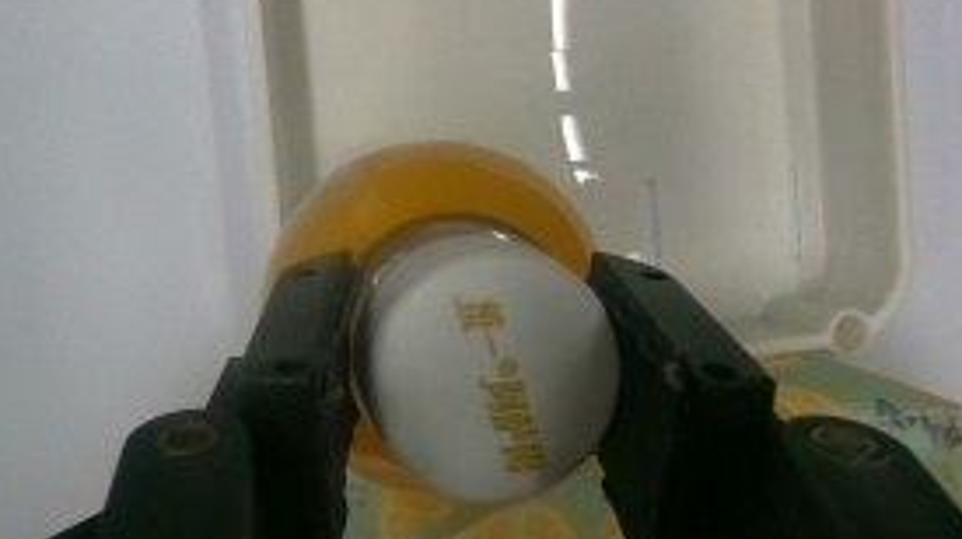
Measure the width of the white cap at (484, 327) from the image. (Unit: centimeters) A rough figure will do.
3
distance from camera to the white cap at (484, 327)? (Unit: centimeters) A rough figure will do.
9
